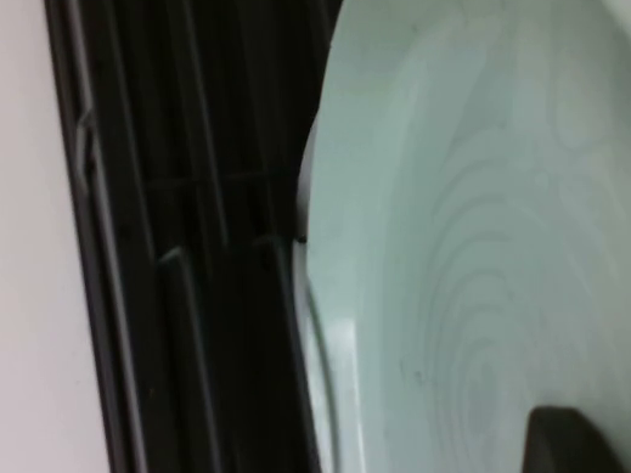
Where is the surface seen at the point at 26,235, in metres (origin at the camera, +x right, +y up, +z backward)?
(-0.115, 0.000, -0.298)

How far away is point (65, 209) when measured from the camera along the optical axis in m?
0.304

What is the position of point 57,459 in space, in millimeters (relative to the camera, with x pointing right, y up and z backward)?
(-102, -88, -291)

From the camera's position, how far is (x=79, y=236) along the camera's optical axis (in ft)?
0.999

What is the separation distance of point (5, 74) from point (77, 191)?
0.176 feet

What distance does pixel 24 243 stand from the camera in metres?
0.298

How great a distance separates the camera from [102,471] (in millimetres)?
295

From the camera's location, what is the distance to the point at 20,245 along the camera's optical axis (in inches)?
11.70

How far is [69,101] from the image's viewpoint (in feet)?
1.002

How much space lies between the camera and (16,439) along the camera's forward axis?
288mm

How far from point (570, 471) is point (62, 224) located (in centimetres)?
25.2

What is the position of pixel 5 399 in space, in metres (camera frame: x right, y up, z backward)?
(-0.120, -0.064, -0.289)

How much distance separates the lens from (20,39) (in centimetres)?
30.6

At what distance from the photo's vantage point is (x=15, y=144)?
0.988 ft
